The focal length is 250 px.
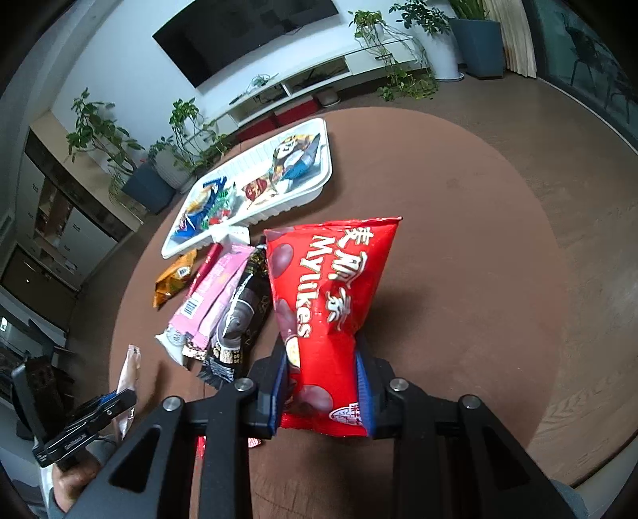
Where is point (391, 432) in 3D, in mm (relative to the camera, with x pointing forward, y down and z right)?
(60, 46, 21)

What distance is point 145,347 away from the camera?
9.99 inches

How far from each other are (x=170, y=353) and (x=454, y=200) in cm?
29.4

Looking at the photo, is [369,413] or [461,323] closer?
[369,413]

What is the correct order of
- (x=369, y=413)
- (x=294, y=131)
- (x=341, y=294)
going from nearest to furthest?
1. (x=369, y=413)
2. (x=341, y=294)
3. (x=294, y=131)

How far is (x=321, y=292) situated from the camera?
0.296 feet

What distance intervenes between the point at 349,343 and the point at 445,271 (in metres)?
0.10

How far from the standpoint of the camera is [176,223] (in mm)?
337

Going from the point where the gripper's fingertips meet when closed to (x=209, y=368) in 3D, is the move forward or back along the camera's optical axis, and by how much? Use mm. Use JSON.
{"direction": "forward", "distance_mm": 43}

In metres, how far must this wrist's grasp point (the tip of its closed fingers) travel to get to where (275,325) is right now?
0.07

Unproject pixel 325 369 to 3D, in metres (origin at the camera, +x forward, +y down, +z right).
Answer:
(0.086, 0.034, 0.002)

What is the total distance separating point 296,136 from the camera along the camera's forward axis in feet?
0.83

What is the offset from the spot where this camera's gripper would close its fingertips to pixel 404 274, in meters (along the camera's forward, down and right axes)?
(0.033, -0.038, 0.057)

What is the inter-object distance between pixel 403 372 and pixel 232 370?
116 mm

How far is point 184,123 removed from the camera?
149.2 centimetres

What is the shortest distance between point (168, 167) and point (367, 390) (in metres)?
2.33

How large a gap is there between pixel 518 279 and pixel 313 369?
140 mm

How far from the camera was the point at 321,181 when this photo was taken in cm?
21.7

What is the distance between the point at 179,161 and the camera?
5.590ft

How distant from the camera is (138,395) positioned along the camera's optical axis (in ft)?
0.72

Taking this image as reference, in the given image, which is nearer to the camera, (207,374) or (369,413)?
(369,413)

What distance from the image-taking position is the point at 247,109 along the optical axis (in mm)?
1569

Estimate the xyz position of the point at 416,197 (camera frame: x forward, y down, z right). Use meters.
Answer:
(0.191, -0.068, 0.083)

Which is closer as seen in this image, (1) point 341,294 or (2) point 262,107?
(1) point 341,294

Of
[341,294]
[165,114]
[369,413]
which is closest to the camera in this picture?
[369,413]

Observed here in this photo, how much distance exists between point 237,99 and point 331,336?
2075 mm

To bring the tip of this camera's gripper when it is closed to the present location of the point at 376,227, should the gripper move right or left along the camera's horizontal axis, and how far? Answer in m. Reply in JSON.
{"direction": "right", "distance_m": 0.022}
